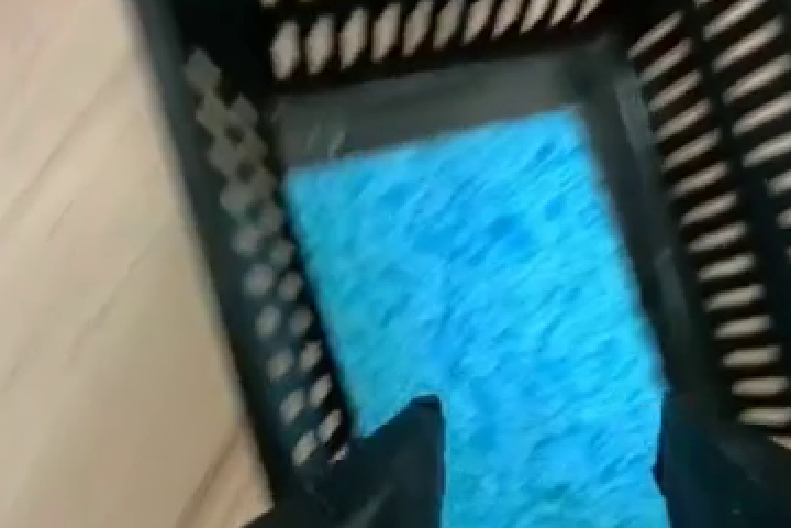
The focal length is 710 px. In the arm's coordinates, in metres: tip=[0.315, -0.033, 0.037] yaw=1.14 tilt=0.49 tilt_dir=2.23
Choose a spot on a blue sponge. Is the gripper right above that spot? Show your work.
Blue sponge: pixel (484, 326)
Spot straight below the gripper: (507, 409)
Gap right in the picture ≈ -0.004 m
Gap up in the picture ≈ 0.017 m
Picture right, in the arm's axes = (cos(yaw), sin(yaw)) = (cos(1.14), sin(1.14)) = (0.418, 0.909)
Picture up, in the arm's axes = (-sin(yaw), cos(yaw)) = (-0.909, 0.418)
Move = gap right × picture right + gap up × picture up = -0.004 × (0.418, 0.909) + 0.017 × (-0.909, 0.418) = (-0.017, 0.003) m
Target = tip + move = (0.315, -0.033) + (-0.017, 0.003) = (0.298, -0.030) m
Length of the move = √((-0.017)² + 0.003²) = 0.017 m
Lined up (within 0.02 m)? 0.017 < 0.02, so yes
